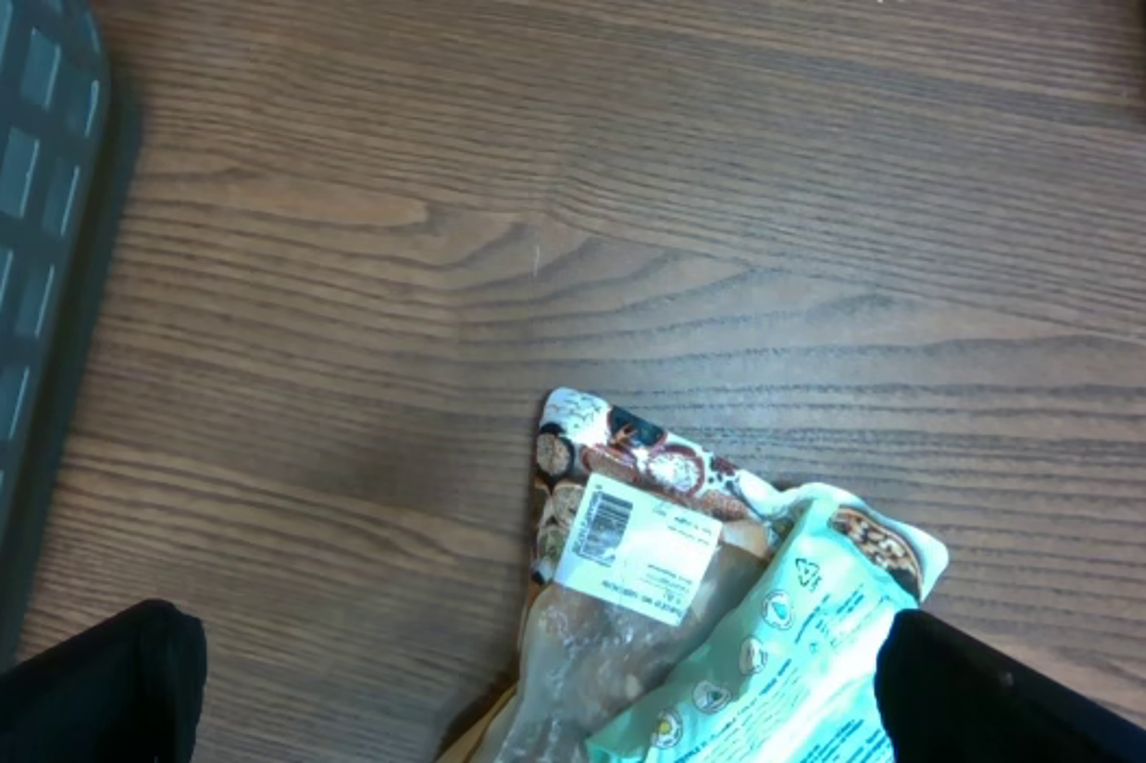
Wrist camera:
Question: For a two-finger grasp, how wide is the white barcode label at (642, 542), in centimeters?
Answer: 4.8 centimetres.

